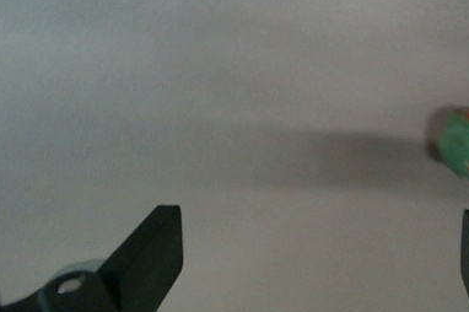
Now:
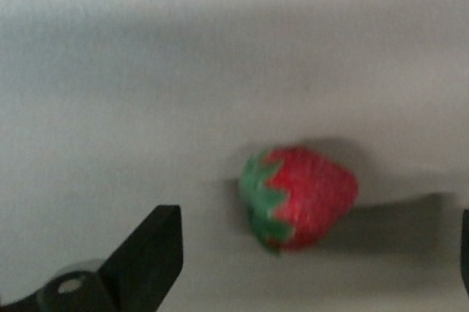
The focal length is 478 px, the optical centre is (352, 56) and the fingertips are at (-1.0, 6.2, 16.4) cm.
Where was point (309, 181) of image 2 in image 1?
out of view
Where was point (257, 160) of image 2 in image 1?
[461, 115]
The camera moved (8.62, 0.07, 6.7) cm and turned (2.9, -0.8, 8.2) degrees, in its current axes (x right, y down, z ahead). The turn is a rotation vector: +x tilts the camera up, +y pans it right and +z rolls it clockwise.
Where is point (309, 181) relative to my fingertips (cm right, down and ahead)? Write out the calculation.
Match in image 1: out of view, so can't triangulate
Depth ~ 13.9 cm
Right of the camera = (x - centre x) * depth / focal length = (309 - 352) * 13.9 / 478 = -1.3 cm
Down from the camera = (y - centre y) * depth / focal length = (181 - 56) * 13.9 / 478 = 3.6 cm
From the fingertips = (right, down, depth) - fingertips = (-1.3, 3.6, 13.9) - (-1.0, 6.2, 16.4) = (-0.3, -2.6, -2.5) cm
If I closed now, would that point be between the fingertips? no
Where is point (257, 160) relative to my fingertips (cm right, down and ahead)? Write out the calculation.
Match in image 1: (461, 115)
Lens distortion: small
With the camera's turn undone = (461, 115) rotated by (-2.9, 0.8, -8.2) degrees = (478, 123)
Shift in x = 478 - 257 = 221 px
Pixels from centre = 478 - 352 = 126 px
Depth = (focal length * move right - pixels from centre * move ahead) / shift = (478 * 8.62 - 126 * 6.7) / 221 = (4120.36 - 844.2) / 221 = 3276.16 / 221 = 14.8 cm
Right of the camera = (x - centre x) * depth / focal length = (257 - 352) * 14.8 / 478 = -2.9 cm
Down from the camera = (y - centre y) * depth / focal length = (160 - 56) * 14.8 / 478 = 3.2 cm
From the fingertips = (right, down, depth) - fingertips = (-2.9, 3.2, 14.8) - (-1.0, 6.2, 16.4) = (-1.9, -3.0, -1.6) cm
If I closed now, would that point be between the fingertips? no
